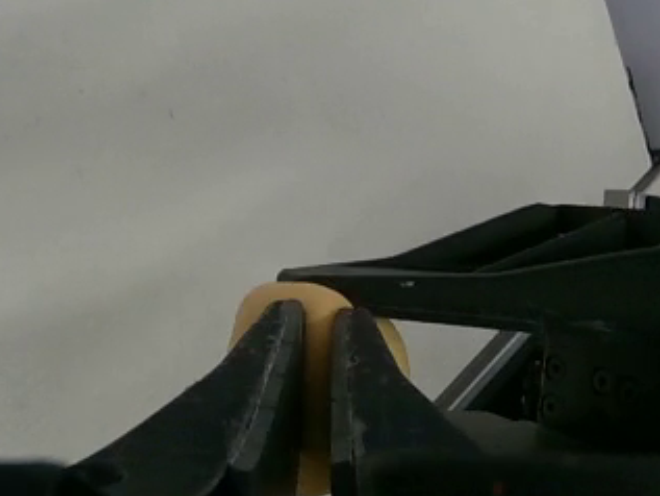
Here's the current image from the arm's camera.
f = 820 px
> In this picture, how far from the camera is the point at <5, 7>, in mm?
Roughly 316 mm
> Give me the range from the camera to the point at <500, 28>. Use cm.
Roughly 53.0 cm
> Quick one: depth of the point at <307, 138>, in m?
Roughly 0.418 m
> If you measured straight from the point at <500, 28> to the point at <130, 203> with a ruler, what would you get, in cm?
Roughly 29.5 cm
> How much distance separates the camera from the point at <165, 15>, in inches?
Roughly 14.3 in
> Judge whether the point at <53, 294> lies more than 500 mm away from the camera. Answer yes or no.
No
